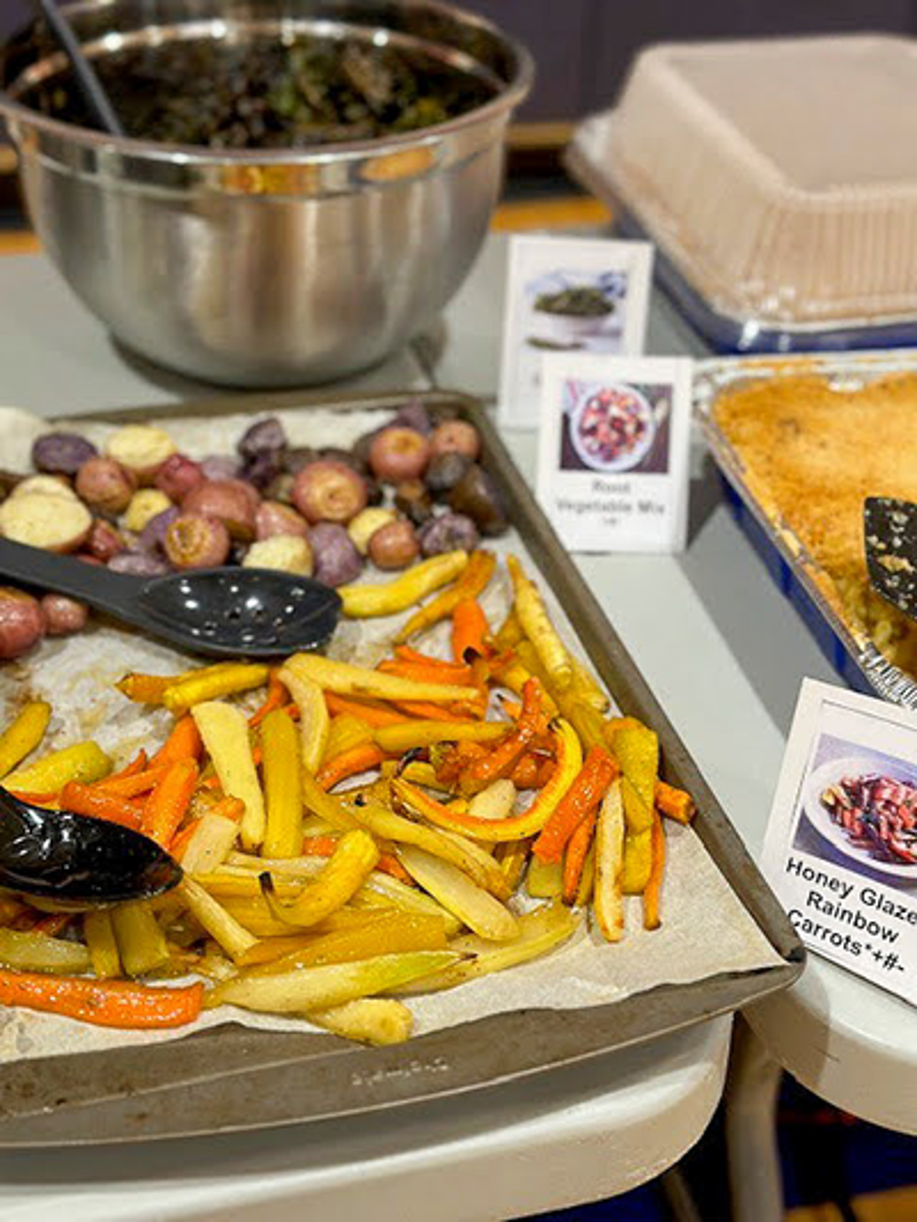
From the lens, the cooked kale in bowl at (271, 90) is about 1.48 m away.
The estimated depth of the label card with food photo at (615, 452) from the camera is 1.32 m.
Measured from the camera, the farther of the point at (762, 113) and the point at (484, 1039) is the point at (762, 113).
